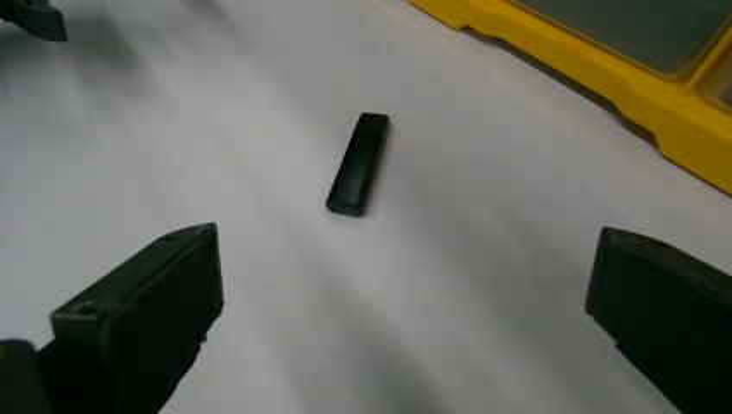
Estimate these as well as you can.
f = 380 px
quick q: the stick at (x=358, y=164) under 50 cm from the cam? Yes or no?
Yes
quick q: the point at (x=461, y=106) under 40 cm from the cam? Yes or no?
Yes
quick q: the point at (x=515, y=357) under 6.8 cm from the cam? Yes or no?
No
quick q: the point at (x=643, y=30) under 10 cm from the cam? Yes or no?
No
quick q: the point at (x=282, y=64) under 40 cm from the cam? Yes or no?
Yes
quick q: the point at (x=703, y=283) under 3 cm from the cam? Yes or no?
No
